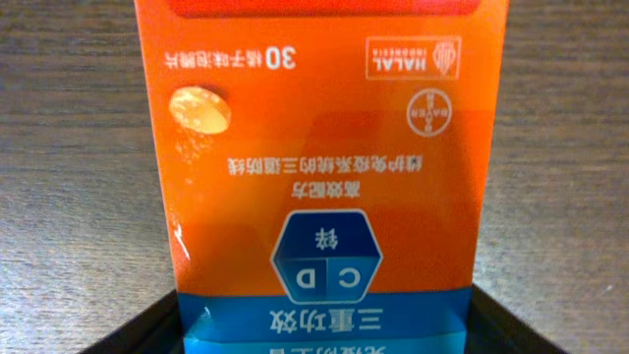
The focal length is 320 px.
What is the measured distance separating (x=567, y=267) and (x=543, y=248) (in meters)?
0.01

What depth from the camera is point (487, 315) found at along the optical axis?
6.5 centimetres

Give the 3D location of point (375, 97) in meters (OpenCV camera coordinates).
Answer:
(0.012, -0.015, 0.060)

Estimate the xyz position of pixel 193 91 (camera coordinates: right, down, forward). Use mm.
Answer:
(-22, -16, 60)

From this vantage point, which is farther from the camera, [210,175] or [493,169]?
[493,169]

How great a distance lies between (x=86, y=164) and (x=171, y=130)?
6.6cm

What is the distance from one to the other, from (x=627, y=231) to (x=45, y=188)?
0.665ft

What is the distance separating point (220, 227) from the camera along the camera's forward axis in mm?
66

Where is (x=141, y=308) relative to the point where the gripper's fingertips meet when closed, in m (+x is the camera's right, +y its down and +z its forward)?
(-0.063, 0.014, 0.023)

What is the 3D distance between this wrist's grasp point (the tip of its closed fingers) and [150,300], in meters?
0.06

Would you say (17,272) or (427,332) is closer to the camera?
(427,332)

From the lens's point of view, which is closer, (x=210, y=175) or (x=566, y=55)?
(x=210, y=175)

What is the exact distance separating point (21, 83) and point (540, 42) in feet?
0.54

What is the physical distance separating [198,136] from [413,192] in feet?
0.14

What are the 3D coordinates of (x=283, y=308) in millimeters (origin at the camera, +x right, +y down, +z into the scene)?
(-6, 29, 69)

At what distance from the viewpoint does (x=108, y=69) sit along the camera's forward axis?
10.0 centimetres

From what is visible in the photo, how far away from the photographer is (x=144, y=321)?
0.07 meters

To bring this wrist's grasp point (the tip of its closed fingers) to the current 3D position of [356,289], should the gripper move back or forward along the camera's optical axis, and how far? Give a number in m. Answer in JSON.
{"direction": "back", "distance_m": 0.027}

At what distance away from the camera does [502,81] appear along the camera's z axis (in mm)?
103

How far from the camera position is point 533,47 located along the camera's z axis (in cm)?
10.0

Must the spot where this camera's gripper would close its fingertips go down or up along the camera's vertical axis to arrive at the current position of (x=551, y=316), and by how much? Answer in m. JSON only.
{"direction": "down", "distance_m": 0.018}

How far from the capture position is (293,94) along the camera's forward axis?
0.06 m

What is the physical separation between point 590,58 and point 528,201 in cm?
4.9

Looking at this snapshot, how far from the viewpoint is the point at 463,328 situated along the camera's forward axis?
7.1 cm

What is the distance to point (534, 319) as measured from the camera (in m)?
0.12
